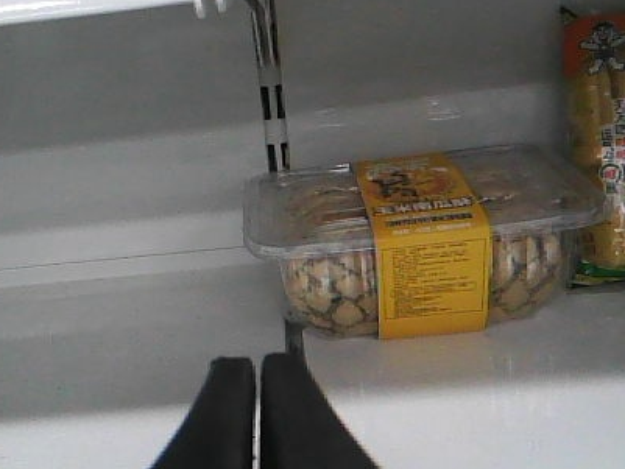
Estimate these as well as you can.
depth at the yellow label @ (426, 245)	49 centimetres
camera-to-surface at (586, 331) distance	53 centimetres
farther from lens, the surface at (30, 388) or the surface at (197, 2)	The surface at (30, 388)
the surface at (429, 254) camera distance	50 centimetres
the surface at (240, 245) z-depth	68 centimetres
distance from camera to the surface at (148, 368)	54 centimetres
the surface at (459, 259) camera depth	50 centimetres
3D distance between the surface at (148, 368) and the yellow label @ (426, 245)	21 centimetres
